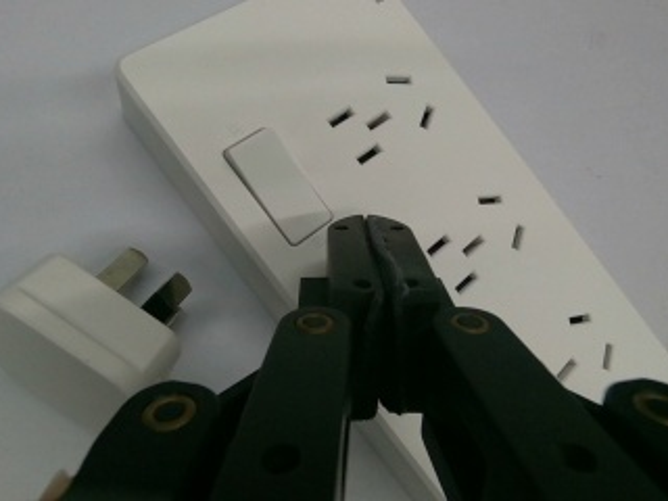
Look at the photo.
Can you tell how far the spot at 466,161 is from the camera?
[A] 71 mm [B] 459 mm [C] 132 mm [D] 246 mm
[C] 132 mm
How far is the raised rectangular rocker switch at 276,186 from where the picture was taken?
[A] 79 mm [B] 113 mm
[B] 113 mm
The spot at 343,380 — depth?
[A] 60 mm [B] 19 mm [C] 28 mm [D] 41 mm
[A] 60 mm
